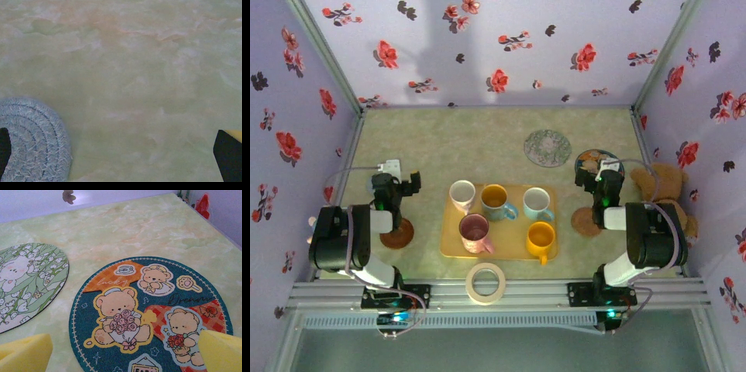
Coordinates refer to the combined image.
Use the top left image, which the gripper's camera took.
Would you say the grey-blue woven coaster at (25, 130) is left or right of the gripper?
left
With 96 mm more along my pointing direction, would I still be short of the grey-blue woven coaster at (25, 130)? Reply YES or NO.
NO
